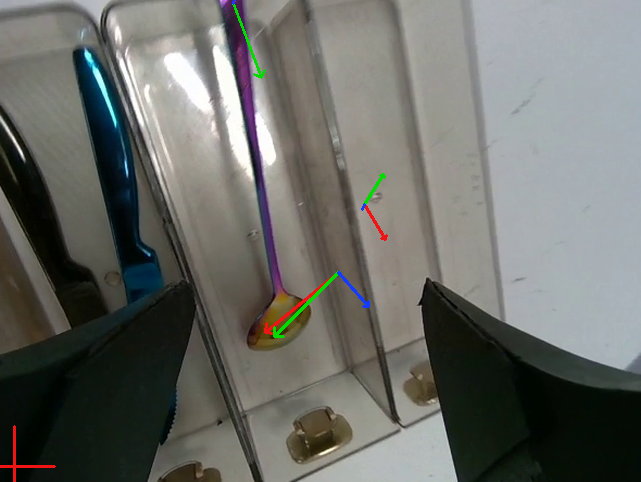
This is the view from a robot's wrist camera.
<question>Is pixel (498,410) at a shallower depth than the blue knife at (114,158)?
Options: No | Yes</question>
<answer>Yes</answer>
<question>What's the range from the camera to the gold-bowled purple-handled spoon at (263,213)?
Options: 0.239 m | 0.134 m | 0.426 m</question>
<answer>0.239 m</answer>
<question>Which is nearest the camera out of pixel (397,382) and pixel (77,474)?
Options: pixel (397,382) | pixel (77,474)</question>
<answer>pixel (77,474)</answer>
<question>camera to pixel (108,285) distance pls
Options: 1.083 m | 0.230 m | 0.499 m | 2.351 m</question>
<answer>0.230 m</answer>
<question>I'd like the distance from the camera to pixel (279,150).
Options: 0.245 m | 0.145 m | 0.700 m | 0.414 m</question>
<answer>0.245 m</answer>
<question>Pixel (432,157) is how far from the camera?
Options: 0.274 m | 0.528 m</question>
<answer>0.274 m</answer>
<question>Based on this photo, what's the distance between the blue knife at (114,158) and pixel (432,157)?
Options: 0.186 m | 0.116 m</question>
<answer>0.186 m</answer>
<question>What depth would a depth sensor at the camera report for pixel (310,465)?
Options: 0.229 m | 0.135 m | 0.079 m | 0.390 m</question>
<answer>0.229 m</answer>
